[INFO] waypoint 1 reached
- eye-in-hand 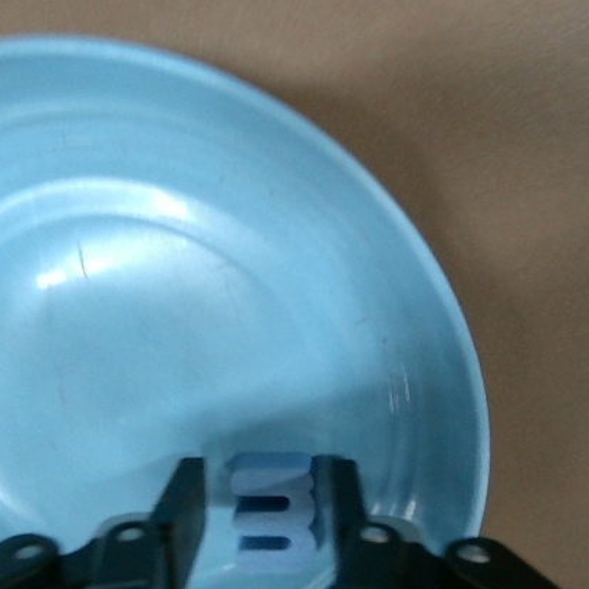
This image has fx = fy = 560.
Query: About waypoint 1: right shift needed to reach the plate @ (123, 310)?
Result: nope
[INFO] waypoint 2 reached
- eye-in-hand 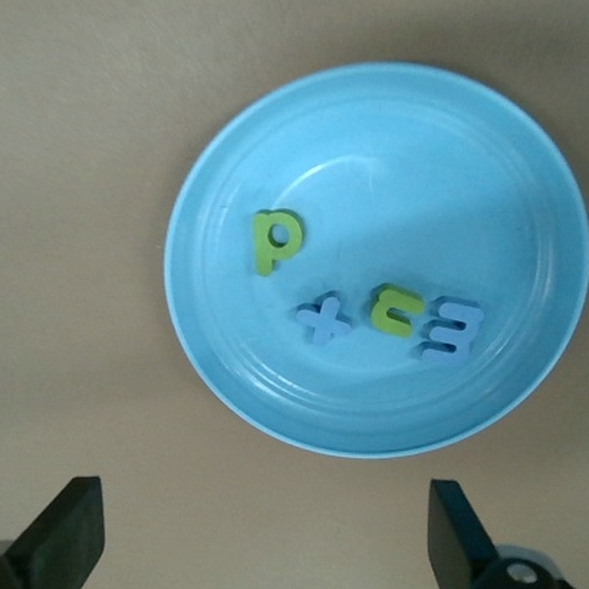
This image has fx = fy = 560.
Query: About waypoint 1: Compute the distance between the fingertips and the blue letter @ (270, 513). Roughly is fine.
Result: 9 millimetres
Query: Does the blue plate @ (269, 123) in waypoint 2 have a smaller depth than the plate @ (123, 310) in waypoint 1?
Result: nope
